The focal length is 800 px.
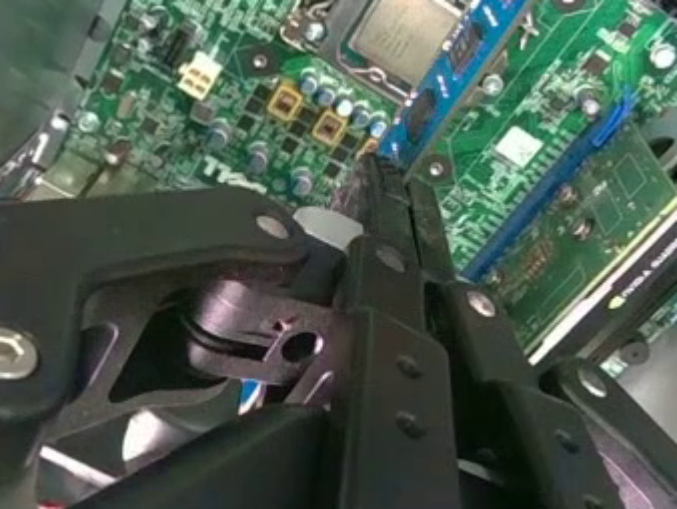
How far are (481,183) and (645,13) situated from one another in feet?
0.26

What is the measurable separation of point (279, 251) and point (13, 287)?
0.138ft

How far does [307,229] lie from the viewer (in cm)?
13.6

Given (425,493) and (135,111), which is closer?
(425,493)

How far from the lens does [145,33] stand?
10.97 inches

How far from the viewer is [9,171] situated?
278 millimetres

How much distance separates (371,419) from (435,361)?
0.064 ft

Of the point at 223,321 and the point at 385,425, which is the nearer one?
the point at 385,425

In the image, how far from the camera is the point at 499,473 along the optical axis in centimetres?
9.7

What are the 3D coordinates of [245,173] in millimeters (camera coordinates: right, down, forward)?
(-36, -31, 304)

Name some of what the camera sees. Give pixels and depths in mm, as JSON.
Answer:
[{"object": "square metal processor socket", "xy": [397, 19], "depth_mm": 264}]

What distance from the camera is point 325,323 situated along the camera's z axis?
12.0cm

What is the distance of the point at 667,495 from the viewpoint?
4.19 inches

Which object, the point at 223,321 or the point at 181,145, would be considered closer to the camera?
the point at 223,321

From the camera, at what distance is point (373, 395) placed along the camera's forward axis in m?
0.09

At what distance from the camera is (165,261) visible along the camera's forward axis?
3.87 inches

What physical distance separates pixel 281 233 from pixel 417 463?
0.05 metres

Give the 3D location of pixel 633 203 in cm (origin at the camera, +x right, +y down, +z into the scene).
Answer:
(8.7, -1.5, 23.5)
